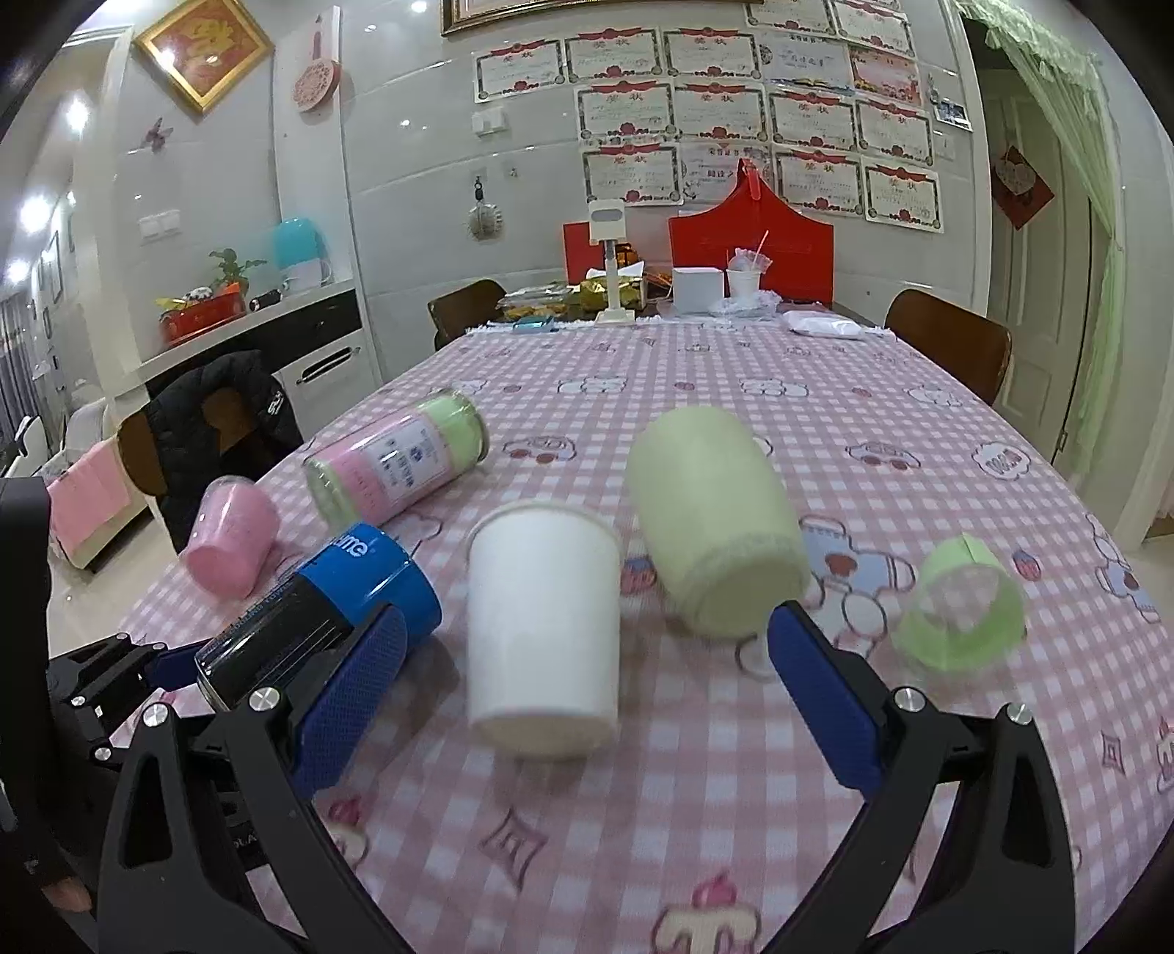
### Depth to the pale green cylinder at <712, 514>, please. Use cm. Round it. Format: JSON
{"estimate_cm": 18}

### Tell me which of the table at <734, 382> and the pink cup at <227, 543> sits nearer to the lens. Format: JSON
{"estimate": "pink cup"}

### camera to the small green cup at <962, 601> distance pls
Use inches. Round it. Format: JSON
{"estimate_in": 6}

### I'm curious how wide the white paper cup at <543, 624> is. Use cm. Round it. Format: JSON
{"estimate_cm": 6}

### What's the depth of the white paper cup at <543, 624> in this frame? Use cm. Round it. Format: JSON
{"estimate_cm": 15}

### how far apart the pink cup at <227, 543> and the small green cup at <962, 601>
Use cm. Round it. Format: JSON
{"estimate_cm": 40}

